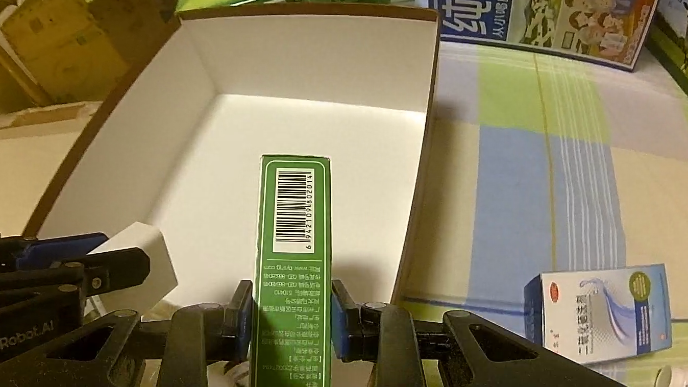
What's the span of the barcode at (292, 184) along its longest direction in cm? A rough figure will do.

About 3cm

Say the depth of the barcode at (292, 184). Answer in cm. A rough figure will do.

About 14cm

